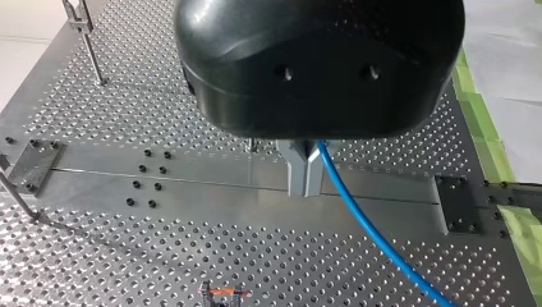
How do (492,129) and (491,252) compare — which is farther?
(492,129)

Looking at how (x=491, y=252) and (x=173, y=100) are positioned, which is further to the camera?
(x=173, y=100)

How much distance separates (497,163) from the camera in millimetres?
645

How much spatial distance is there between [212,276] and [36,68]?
0.525m

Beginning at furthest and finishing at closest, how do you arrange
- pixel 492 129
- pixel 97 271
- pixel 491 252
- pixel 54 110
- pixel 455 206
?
1. pixel 492 129
2. pixel 54 110
3. pixel 455 206
4. pixel 491 252
5. pixel 97 271

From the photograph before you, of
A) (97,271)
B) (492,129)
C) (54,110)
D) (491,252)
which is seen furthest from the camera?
(492,129)

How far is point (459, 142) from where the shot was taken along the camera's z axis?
66.8 centimetres

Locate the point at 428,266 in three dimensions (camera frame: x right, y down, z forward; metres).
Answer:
(0.205, 0.135, 0.521)

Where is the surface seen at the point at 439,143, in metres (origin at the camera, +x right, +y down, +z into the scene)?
(0.279, -0.037, 0.663)

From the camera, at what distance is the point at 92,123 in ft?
2.089

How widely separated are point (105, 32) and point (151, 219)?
46.4 centimetres

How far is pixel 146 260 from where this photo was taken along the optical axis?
1.634 ft

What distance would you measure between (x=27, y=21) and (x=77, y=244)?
5.518ft

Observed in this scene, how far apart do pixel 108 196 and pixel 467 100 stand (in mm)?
651

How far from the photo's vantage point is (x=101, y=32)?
0.792m

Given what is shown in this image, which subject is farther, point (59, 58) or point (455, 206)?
point (59, 58)

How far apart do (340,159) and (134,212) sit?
322mm

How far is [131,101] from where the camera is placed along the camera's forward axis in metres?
0.674

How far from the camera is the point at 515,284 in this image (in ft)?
1.680

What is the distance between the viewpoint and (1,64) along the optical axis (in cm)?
171.9

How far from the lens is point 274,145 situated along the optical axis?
63.5 centimetres

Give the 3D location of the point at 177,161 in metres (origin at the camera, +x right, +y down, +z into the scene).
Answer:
(-0.152, -0.006, 0.600)

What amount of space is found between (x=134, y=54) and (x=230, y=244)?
451 millimetres
